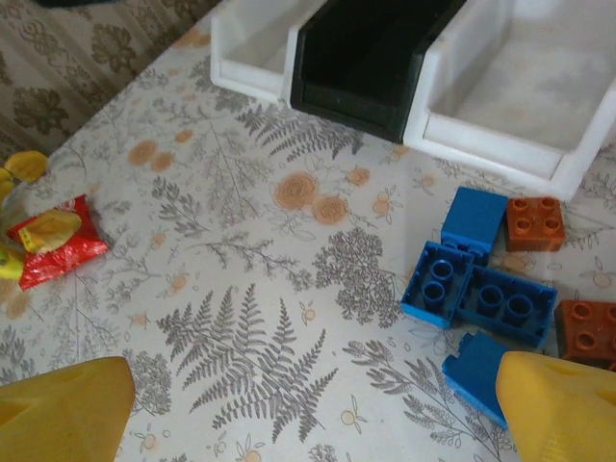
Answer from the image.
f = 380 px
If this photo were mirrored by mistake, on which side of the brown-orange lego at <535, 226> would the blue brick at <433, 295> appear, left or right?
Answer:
right
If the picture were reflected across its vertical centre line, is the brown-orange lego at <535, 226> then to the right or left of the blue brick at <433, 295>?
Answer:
left
